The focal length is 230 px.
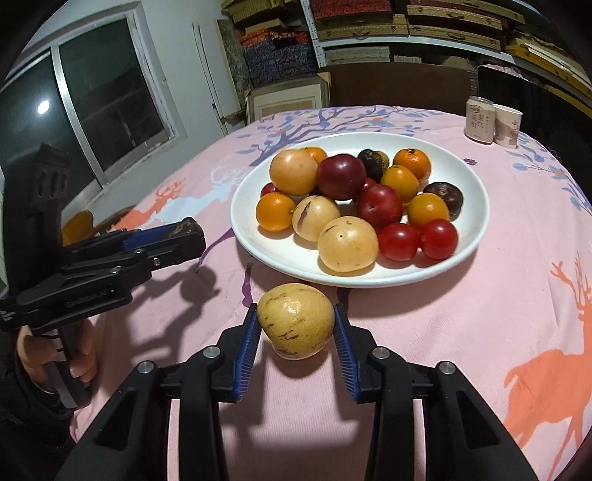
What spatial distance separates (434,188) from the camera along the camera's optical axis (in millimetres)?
178

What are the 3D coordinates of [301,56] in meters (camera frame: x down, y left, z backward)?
(-1.292, -0.027, -1.091)

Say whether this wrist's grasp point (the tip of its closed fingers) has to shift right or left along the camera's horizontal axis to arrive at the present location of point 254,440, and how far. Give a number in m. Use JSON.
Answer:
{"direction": "left", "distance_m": 0.027}

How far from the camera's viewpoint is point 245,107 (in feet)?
4.689

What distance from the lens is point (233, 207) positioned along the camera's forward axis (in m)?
0.212

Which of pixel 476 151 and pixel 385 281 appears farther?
pixel 476 151

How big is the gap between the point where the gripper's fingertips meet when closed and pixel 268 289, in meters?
0.058

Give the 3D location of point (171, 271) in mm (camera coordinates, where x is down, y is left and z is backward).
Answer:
(21, 137, -222)

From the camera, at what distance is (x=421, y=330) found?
127 mm

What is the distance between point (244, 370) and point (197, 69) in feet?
5.537

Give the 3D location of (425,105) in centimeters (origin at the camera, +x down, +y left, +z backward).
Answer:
(-80.2, -69.6, -90.7)

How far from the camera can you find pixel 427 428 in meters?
0.052

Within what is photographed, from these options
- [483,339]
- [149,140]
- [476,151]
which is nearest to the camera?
[483,339]

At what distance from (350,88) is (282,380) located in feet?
4.686

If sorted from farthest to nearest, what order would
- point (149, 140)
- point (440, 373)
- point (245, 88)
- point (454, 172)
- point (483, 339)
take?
point (245, 88)
point (149, 140)
point (454, 172)
point (483, 339)
point (440, 373)

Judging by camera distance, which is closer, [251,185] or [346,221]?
[346,221]

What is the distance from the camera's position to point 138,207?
36.2 centimetres

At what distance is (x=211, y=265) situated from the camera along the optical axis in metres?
0.215

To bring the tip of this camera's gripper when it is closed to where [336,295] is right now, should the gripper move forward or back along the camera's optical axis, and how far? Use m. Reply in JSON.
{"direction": "forward", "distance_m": 0.034}

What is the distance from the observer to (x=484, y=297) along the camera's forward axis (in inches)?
4.93

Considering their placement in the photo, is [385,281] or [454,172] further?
[454,172]

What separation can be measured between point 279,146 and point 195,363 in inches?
16.36

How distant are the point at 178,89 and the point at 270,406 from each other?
5.244 ft

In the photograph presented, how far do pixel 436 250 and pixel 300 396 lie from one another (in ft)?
0.415

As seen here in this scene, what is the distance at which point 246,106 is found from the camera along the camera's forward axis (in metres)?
1.394

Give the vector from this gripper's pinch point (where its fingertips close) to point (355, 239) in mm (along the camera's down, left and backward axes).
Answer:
(-45, -37, -16)

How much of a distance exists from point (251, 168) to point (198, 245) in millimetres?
251
